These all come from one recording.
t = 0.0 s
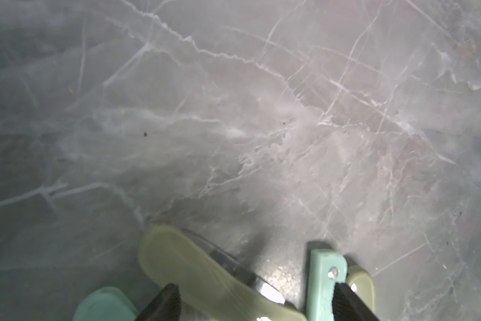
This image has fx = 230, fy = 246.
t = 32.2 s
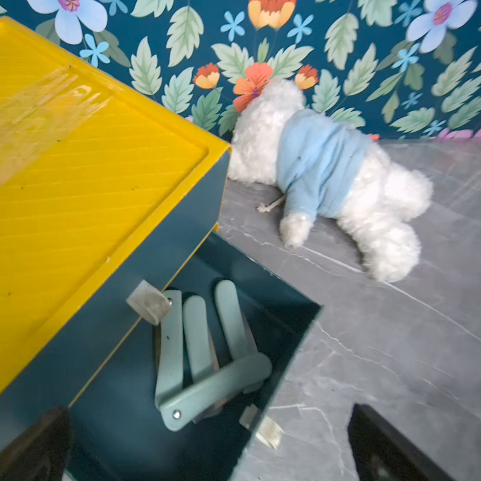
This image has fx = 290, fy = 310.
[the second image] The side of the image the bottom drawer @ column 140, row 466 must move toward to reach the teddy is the right.
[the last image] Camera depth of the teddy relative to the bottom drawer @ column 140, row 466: farther.
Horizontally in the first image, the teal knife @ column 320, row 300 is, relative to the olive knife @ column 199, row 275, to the right.
